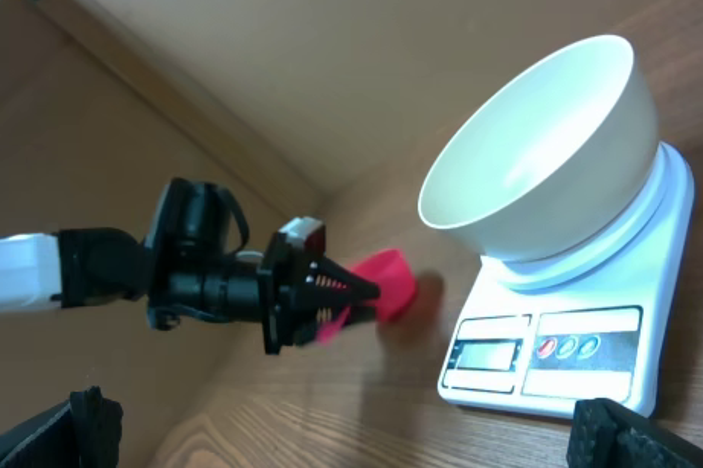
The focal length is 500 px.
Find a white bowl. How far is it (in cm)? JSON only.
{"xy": [514, 154], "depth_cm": 40.3}
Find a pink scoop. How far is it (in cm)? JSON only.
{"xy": [383, 269], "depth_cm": 51.1}
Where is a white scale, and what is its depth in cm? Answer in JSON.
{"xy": [558, 333], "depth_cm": 29.7}
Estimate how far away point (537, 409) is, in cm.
28.2
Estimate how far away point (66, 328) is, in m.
0.882
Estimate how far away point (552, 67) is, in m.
0.367
